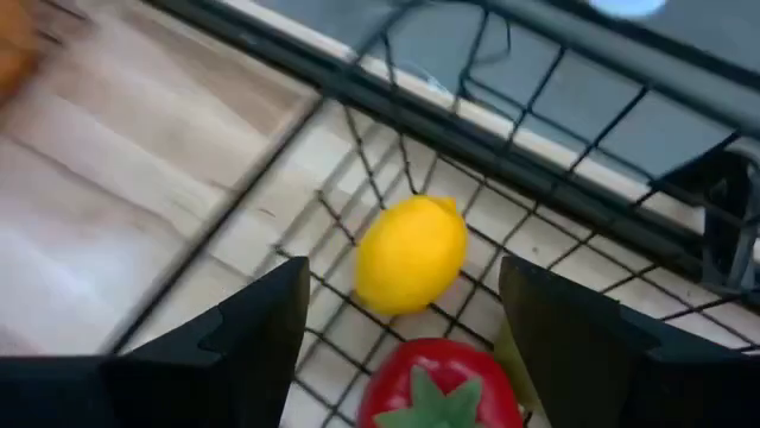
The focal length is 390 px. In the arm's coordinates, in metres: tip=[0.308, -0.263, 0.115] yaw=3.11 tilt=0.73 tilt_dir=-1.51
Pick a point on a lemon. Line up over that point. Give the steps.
Lemon: pixel (410, 253)
Spot straight below the gripper: (414, 311)
Error right in the picture ~ -0.002 m
Error up in the picture ~ 0.025 m
Picture right, in the arm's axes = (cos(yaw), sin(yaw)) = (cos(3.11), sin(3.11)) = (-1.000, 0.032)
Picture up, in the arm's axes = (-sin(yaw), cos(yaw)) = (-0.032, -1.000)
Move = error right * picture right + error up * picture up = -0.002 * (-1.000, 0.032) + 0.025 * (-0.032, -1.000) = (0.001, -0.025) m
New position = tip + move = (0.308, -0.263) + (0.001, -0.025) = (0.309, -0.288) m
Length of the move = sqrt(0.001**2 + (-0.025)**2) = 0.025 m
Lined up before moving (within 0.02 m)? 0.025 >= 0.02, so no
